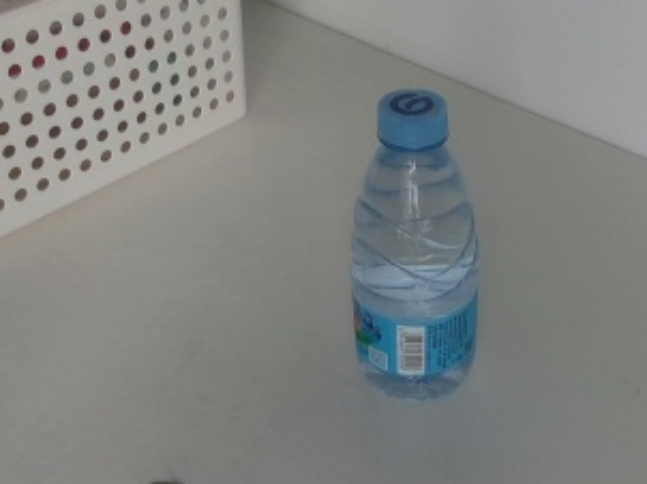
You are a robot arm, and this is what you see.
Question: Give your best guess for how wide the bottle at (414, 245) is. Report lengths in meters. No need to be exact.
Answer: 0.06 meters.

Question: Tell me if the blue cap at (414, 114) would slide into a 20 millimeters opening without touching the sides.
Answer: No.

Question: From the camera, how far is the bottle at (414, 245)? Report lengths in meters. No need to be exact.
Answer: 0.45 meters.

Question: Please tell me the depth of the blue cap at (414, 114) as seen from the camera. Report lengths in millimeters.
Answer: 425 millimeters.

